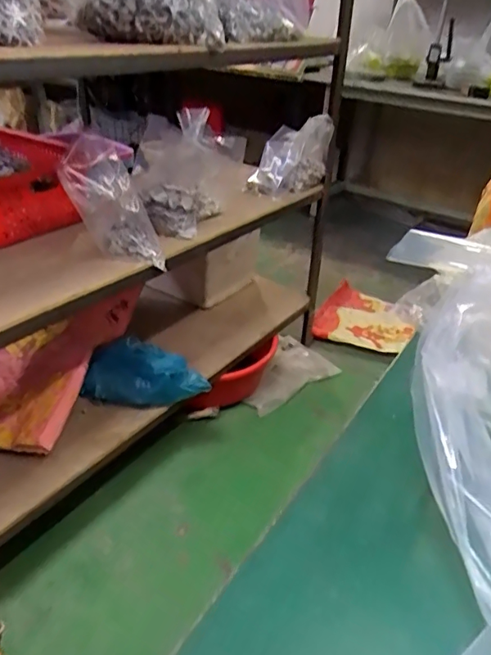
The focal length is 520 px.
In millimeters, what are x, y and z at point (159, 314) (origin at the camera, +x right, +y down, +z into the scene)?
(-268, -39, 1605)

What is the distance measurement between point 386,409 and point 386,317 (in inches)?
55.48

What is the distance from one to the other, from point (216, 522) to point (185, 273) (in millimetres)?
723

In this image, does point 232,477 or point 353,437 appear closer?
point 353,437

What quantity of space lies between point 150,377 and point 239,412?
16.13 inches

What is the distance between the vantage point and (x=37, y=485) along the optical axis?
106.9cm

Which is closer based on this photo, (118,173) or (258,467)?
(118,173)

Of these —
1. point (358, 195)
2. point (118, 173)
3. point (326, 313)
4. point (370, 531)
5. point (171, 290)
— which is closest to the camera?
point (370, 531)

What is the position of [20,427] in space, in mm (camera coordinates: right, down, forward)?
(-470, 210, 1079)

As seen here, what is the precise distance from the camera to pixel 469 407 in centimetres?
32.3

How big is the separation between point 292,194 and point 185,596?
0.978 metres

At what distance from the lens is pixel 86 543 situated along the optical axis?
1.077m

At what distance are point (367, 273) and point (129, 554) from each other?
1480 millimetres

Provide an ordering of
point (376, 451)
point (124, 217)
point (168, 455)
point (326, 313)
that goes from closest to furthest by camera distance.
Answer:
point (376, 451), point (124, 217), point (168, 455), point (326, 313)

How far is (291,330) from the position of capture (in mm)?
1879

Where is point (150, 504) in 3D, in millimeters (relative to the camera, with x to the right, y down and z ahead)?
(-222, 417, 1215)

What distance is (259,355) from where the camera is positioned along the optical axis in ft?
4.483

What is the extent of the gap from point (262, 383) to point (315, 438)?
278 millimetres

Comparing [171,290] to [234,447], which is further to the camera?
[171,290]

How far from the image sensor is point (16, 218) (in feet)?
3.391

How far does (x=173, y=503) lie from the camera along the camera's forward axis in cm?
124.2

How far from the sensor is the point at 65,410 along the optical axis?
3.738 ft

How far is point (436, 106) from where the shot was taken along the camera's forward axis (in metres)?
1.669
